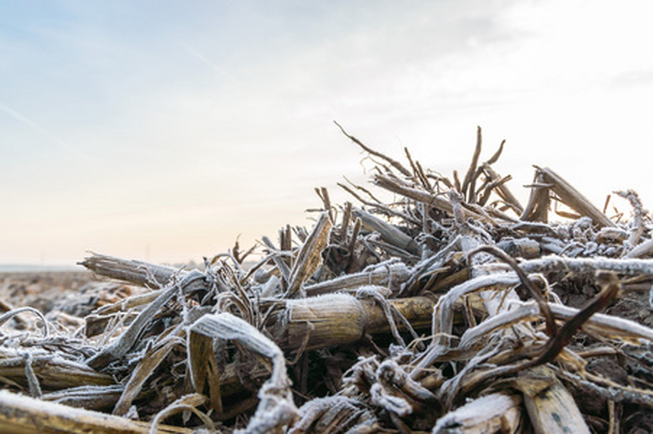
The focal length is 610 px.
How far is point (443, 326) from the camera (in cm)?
42.7
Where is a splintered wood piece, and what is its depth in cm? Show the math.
Location: (310, 255)
Opposite edges: (290, 297), (327, 211)
Size in the image = √((327 - 290)² + (297 - 211)²) = 94 px
True size ≈ 8.0 cm
Depth = focal length · true size / size in the image = 610 · 8.0 / 94 = 51.9 cm
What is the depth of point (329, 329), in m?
0.491
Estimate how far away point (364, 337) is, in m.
0.511
